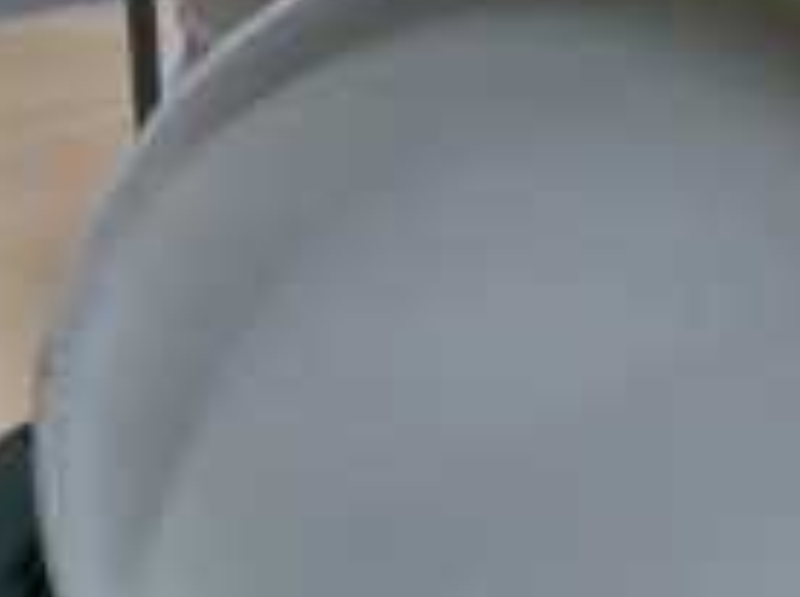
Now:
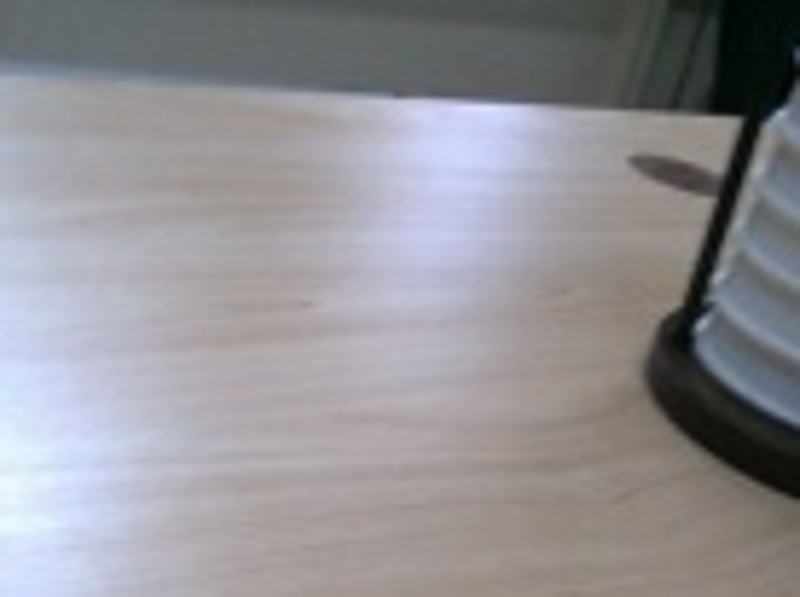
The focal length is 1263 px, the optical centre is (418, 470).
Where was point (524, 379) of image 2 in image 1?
out of view
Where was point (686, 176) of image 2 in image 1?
hidden
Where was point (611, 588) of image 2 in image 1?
out of view
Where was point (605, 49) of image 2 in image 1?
out of view
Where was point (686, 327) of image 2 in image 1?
hidden
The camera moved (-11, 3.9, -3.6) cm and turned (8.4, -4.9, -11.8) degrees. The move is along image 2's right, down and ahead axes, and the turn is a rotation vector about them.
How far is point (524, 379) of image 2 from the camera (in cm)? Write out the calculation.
Same point in image 1: out of view, so can't triangulate
Depth ≈ 34.9 cm
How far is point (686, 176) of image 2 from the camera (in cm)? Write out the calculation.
Same point in image 1: hidden, so can't triangulate
Depth ≈ 56.3 cm
